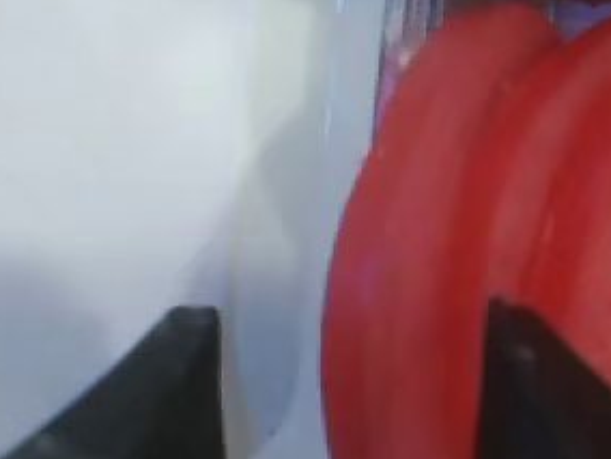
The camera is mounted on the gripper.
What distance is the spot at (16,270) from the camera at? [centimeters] 19.3cm
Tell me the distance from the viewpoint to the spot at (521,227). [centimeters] 13.8cm
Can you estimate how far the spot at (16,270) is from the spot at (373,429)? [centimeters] 9.0cm
